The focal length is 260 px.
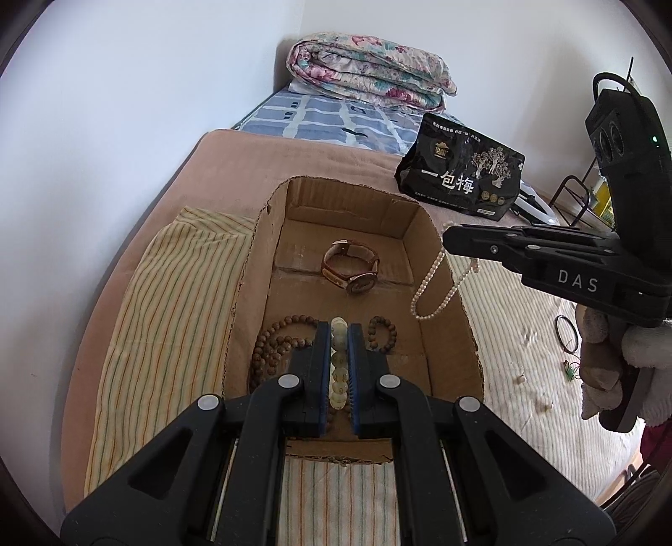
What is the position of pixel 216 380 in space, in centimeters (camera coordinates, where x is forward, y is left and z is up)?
(17.7, 9.6, -9.3)

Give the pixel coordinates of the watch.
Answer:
(350, 268)

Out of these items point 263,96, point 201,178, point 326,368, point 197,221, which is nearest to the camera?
point 326,368

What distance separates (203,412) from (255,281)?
0.484 feet

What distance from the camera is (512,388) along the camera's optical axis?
213 millimetres

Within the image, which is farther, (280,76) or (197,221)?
(280,76)

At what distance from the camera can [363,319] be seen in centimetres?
24.0

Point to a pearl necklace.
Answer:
(434, 290)

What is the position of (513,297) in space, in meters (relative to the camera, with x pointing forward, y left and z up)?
(0.309, -0.253, -0.046)

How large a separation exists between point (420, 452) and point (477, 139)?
461mm

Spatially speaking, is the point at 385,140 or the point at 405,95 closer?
the point at 385,140

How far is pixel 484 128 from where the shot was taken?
4.627 feet

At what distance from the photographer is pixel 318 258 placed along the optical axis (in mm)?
276

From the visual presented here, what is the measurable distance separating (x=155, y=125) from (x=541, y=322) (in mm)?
628

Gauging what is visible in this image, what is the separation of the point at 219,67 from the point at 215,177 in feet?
0.94

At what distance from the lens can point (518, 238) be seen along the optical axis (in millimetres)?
116

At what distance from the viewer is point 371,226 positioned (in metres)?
0.32

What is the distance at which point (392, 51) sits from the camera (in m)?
0.76

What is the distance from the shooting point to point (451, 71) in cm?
114.7
